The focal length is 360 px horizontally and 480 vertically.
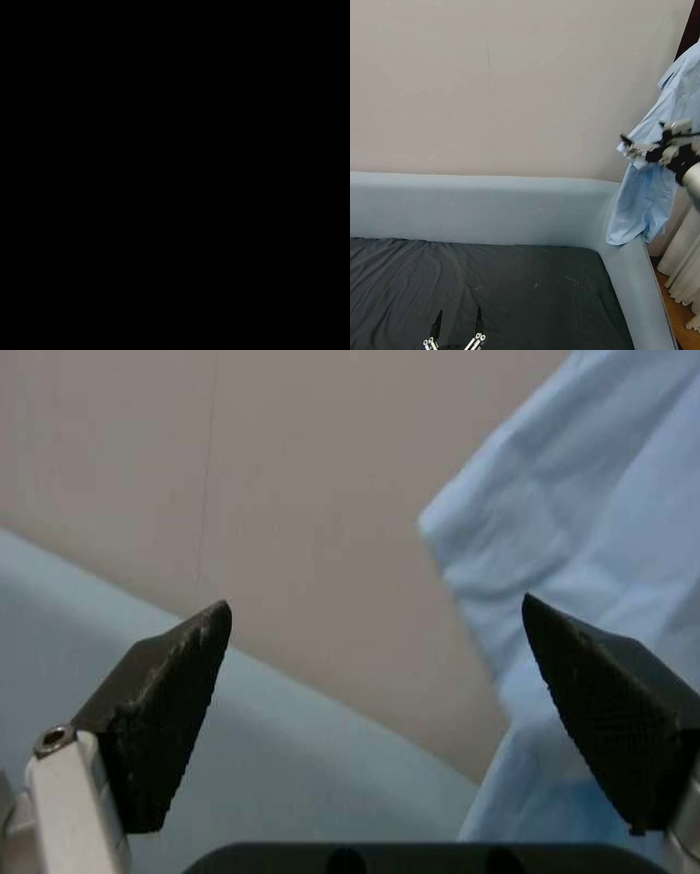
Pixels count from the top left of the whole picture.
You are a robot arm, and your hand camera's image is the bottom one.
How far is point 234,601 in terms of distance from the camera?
69.1cm
